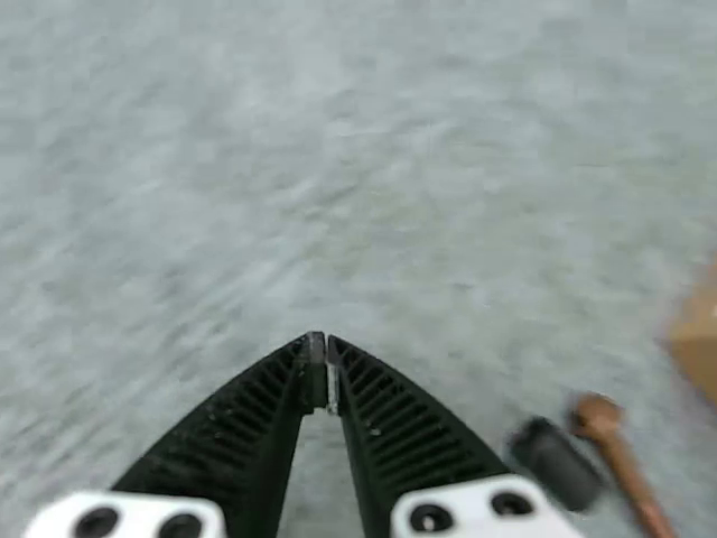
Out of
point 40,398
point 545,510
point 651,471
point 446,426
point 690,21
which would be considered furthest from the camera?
point 690,21

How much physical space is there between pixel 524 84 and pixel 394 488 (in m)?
0.200

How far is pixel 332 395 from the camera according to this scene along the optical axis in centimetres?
12.1

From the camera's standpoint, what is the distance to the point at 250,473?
85 millimetres

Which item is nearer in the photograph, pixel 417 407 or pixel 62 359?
pixel 417 407

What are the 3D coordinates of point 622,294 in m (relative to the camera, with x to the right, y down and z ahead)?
(0.118, 0.014, 0.216)

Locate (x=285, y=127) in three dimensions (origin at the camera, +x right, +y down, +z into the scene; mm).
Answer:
(-22, -51, 193)

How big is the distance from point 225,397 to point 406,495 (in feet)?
0.141

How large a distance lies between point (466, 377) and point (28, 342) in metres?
0.148

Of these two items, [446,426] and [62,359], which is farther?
[62,359]

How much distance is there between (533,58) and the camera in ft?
0.761

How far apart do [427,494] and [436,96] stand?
0.575ft

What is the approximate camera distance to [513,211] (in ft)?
0.694

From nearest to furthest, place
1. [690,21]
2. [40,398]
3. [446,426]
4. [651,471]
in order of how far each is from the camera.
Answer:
[446,426] → [40,398] → [651,471] → [690,21]

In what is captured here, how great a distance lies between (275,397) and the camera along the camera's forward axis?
109 millimetres

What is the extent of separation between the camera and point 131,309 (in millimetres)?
166

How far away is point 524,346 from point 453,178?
73 mm

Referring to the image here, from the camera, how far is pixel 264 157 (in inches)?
7.43

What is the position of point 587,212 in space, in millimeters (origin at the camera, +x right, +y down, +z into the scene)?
(106, -21, 221)

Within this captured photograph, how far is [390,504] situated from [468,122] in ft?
0.570

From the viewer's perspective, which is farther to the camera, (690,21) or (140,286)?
(690,21)

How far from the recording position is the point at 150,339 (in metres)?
0.166

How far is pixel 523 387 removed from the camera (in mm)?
196
